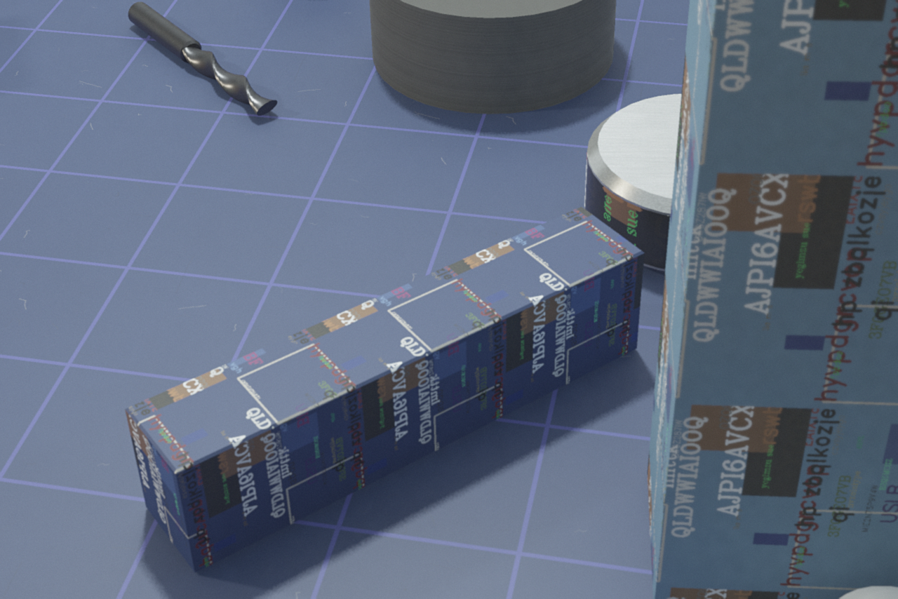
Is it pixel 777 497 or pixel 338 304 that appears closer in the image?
pixel 777 497

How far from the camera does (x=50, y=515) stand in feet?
1.570

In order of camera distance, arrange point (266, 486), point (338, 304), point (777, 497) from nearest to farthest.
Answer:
1. point (777, 497)
2. point (266, 486)
3. point (338, 304)

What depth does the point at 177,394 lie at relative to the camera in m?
0.456

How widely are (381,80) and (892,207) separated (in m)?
0.376

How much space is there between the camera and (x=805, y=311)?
0.368 metres

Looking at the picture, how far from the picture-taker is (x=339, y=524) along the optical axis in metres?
0.473

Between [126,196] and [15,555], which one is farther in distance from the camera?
[126,196]

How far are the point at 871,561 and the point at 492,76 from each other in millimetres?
304

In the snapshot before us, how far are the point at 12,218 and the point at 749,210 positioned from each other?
360mm

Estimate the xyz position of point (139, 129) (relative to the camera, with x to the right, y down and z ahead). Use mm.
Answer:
(-138, -76, 659)

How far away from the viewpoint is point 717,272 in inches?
14.26

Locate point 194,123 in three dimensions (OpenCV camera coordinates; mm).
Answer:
(-114, -79, 662)

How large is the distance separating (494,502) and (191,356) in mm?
131

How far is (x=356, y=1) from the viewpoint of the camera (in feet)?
2.458

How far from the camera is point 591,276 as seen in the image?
0.498 meters

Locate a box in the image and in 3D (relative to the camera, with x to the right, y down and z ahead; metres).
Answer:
(383,384), at (-0.021, 0.027, 0.464)

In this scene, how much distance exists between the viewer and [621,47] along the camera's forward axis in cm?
70.8
